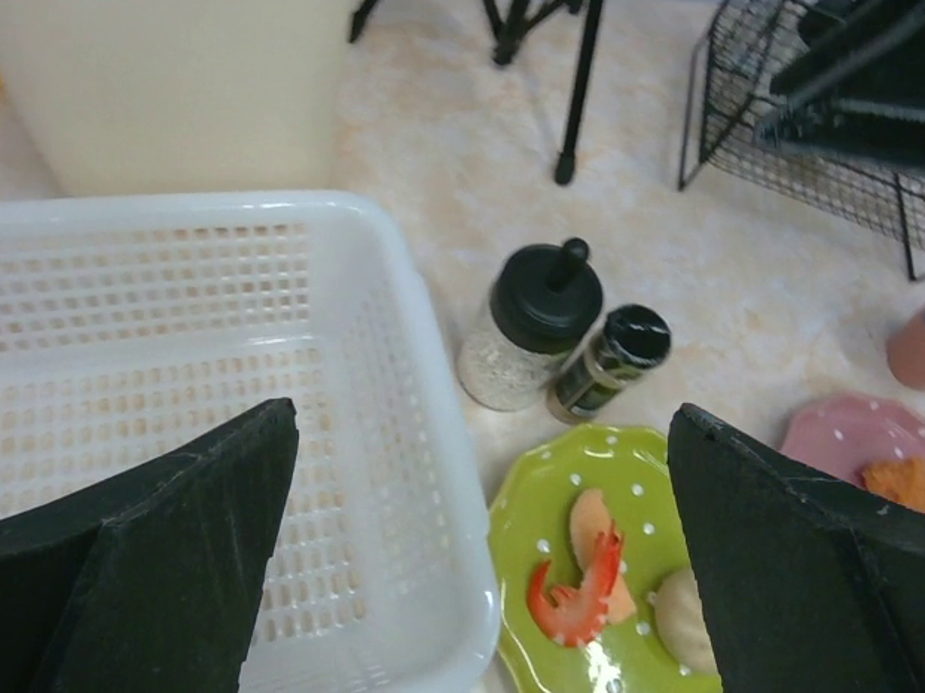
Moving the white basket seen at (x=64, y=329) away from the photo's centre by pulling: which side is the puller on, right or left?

Left

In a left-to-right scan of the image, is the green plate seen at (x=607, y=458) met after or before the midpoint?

After

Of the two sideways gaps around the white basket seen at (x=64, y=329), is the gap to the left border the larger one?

No

